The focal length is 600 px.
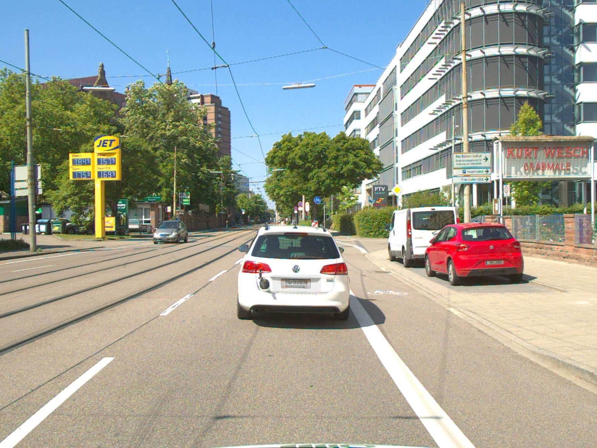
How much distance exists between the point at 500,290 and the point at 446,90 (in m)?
42.4

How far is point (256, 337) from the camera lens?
789 cm

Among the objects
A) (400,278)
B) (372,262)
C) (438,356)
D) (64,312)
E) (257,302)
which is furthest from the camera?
(372,262)

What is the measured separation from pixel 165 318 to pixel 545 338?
538 cm

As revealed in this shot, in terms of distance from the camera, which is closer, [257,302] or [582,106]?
[257,302]

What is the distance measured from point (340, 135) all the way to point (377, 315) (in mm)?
45257

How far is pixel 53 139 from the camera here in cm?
6902

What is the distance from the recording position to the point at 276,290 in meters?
8.25

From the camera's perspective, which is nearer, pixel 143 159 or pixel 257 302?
pixel 257 302

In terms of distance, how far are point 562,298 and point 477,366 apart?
530 cm

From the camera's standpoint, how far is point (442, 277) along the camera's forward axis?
52.8ft

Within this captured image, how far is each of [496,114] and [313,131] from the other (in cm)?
1793

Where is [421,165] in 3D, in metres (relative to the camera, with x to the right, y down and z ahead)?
(12.70, -5.80, 62.19)

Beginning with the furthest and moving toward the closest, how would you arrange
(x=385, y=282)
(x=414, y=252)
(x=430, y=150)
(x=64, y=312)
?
(x=430, y=150) > (x=414, y=252) > (x=385, y=282) > (x=64, y=312)

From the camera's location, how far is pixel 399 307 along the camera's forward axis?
10.9m

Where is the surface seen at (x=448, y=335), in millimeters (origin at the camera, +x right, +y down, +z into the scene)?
(2049, 1443, 8233)

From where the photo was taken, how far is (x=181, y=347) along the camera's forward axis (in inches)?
286

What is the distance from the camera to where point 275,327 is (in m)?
8.60

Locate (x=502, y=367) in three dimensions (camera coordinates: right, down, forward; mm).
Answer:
(2170, 1454, 6419)

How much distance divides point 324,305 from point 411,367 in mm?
1918

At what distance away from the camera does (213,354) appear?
6757 millimetres

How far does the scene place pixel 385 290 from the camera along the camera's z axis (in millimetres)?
13574

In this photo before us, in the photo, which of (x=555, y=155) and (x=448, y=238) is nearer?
(x=448, y=238)
